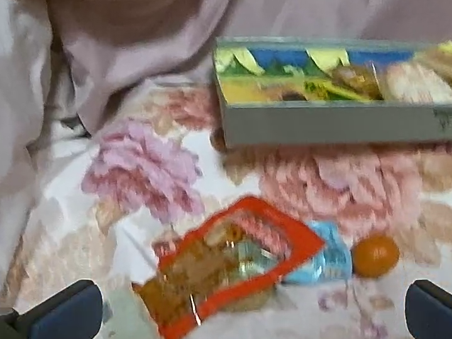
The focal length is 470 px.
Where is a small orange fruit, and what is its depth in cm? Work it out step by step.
Pixel: (376, 256)
Edges: (352, 265), (398, 247)
Size in the image = √((398 - 352)² + (265 - 247)²) = 49 px
Physical size ≈ 3.7 cm
Depth = focal length × physical size / size in the image = 470 × 3.7 / 49 = 35.5 cm
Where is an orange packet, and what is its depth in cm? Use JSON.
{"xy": [229, 266], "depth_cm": 30.3}
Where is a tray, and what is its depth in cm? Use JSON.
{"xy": [393, 118], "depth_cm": 36.0}
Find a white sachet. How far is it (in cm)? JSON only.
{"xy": [131, 334], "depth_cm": 28.2}
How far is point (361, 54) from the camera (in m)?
0.585
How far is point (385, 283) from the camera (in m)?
0.335
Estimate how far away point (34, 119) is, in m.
0.381
